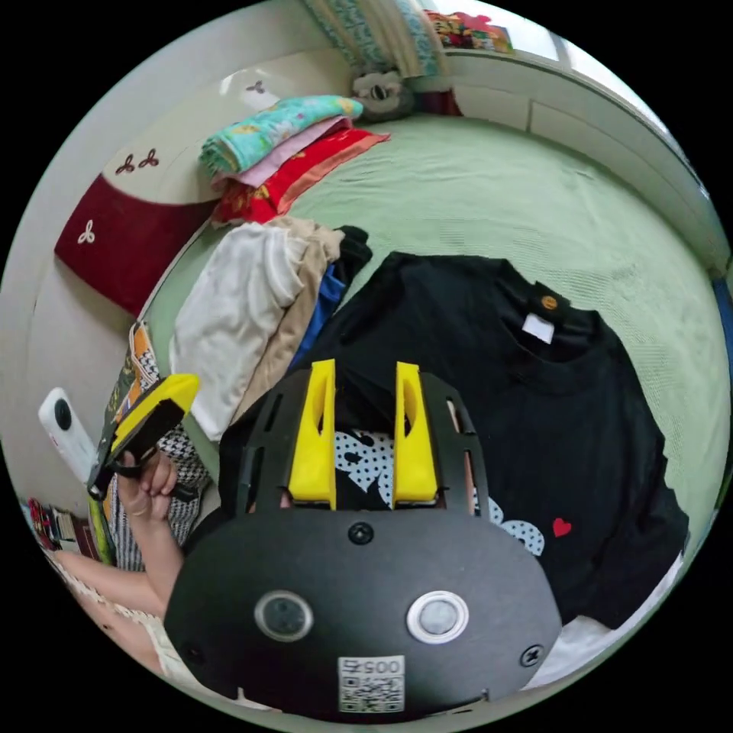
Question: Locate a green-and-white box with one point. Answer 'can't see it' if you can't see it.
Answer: can't see it

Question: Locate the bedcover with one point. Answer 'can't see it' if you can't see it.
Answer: 489,206

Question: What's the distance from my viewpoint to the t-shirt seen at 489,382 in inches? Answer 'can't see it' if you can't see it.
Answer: Depth: 8.7 in.

